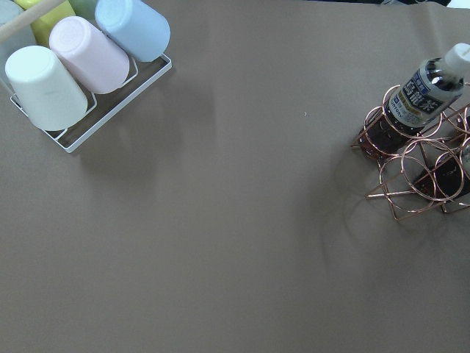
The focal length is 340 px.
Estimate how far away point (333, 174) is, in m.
0.546
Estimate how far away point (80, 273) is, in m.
0.456
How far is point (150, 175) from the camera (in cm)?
51.4
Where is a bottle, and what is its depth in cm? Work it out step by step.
Pixel: (435, 86)
Opposite edges: (403, 84), (433, 118)
Span in pixels = √((433 − 403)² + (118 − 84)²) = 45 px
Physical span ≈ 5.8 cm
Distance from the camera = focal length × physical span ÷ span in pixels = 340 × 5.8 ÷ 45 = 43.8 cm
